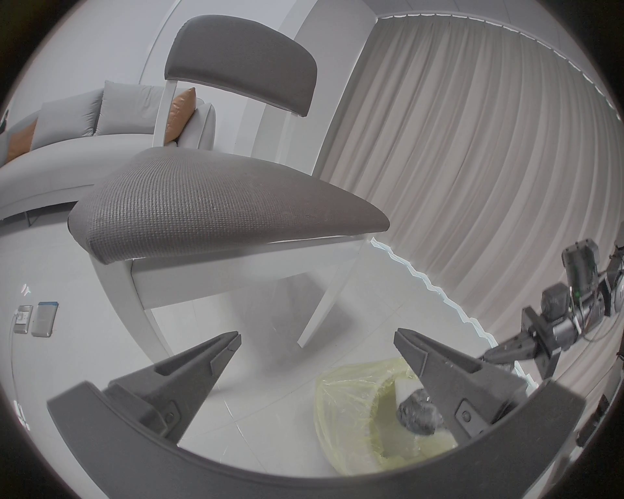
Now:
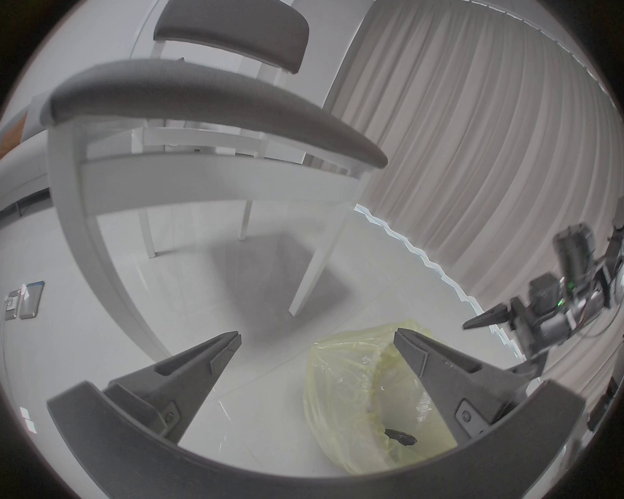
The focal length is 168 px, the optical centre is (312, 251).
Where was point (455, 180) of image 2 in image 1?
[455, 205]
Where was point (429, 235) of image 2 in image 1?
[431, 259]
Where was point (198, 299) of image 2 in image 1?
[214, 331]
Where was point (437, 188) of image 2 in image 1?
[438, 213]
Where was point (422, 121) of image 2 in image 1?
[422, 148]
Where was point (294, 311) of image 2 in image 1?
[303, 342]
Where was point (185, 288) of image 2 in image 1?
[201, 320]
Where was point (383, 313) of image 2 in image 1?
[385, 342]
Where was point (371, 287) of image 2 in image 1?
[374, 316]
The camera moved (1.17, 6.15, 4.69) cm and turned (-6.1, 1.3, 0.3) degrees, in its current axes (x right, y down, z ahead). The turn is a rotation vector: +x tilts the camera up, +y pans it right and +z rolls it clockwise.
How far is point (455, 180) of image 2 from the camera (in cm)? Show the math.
In image 1: (455, 205)
Lens distortion: too large to triangulate
Depth by eye: about 94.9 cm
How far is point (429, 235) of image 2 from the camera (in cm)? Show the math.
In image 1: (431, 259)
Lens distortion: too large to triangulate
Depth by eye: about 119.4 cm
